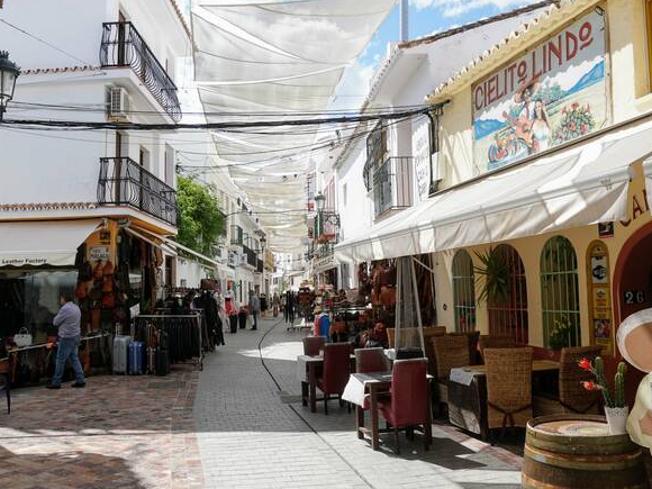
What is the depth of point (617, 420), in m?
4.422
